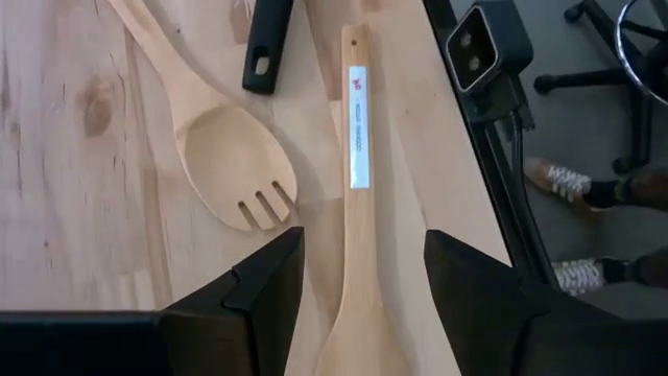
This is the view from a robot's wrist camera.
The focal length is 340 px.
Does the pale wooden spatula seen at (356, 198) lie closer than 0.3 metres to the tips of the claw?
[A] No [B] Yes
-> B
